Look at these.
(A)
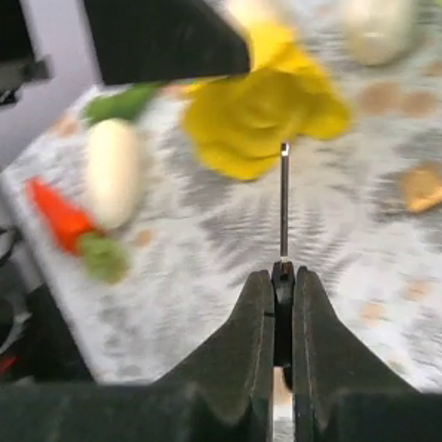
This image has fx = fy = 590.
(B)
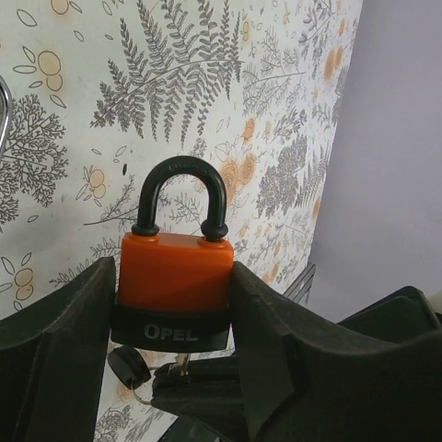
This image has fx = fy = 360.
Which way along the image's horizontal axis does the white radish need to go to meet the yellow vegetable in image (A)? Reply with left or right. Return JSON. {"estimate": "right"}
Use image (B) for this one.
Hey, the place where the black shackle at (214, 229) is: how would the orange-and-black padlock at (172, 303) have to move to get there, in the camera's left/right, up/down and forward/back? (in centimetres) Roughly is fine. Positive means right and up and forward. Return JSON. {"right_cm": 2, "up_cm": 3, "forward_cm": 0}
